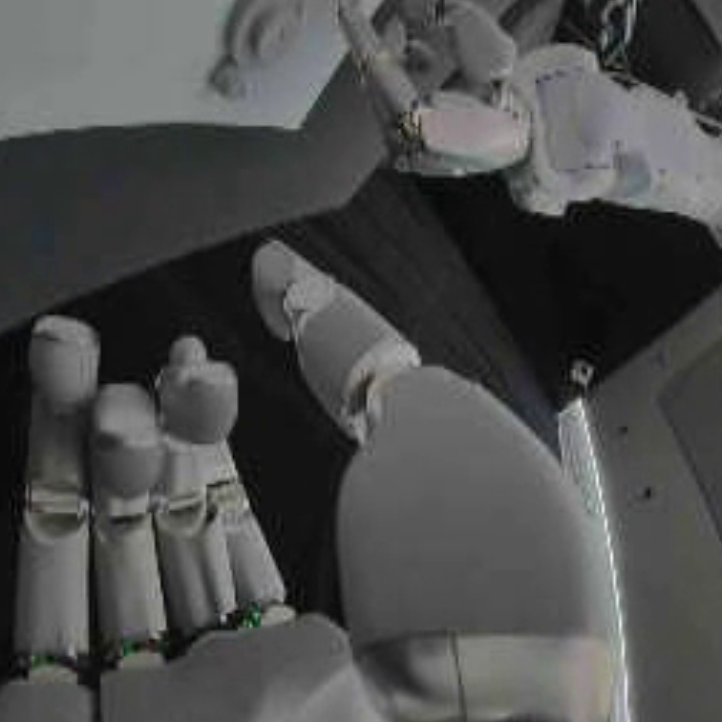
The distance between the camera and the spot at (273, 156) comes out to 41 centimeters.
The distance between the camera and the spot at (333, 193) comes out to 70 centimeters.
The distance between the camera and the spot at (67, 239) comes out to 22 centimeters.
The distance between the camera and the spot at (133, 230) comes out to 29 centimeters.
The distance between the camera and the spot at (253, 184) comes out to 42 centimeters.
